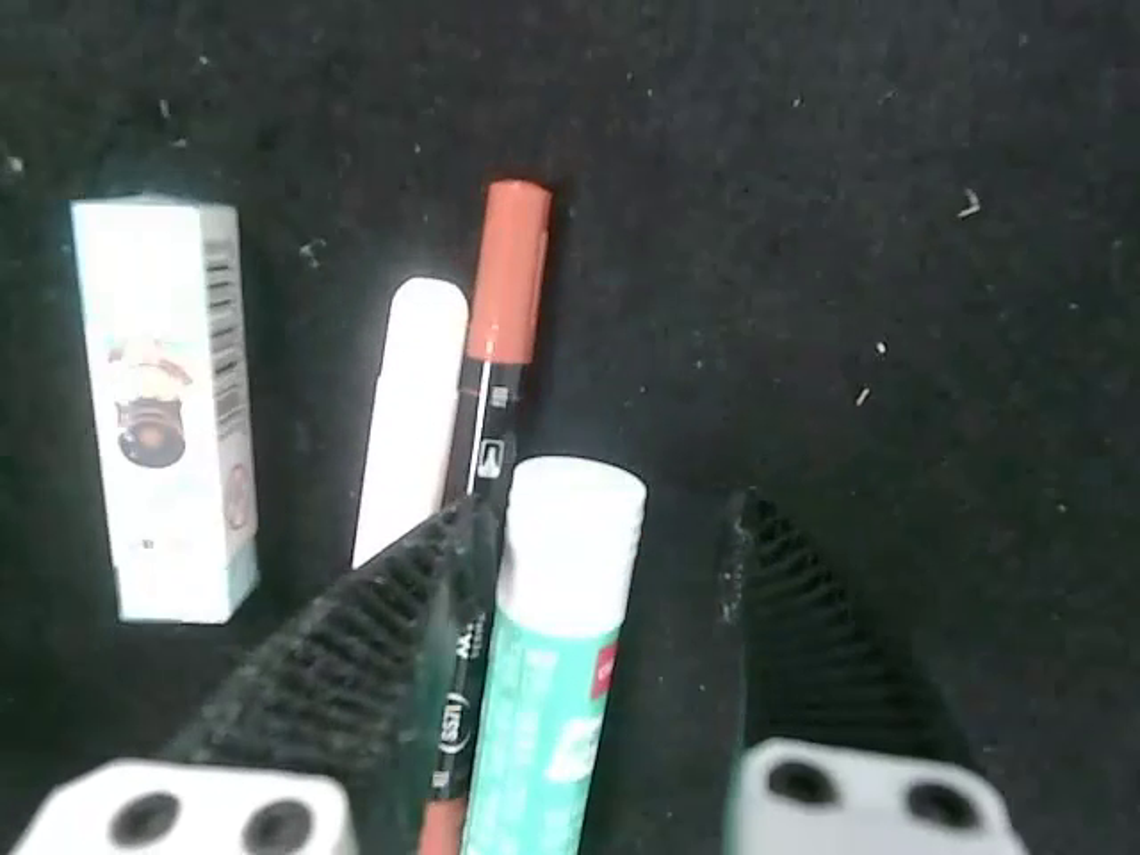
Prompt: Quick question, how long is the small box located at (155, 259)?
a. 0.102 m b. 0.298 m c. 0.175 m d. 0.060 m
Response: d

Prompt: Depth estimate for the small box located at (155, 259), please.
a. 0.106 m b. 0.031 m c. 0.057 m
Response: a

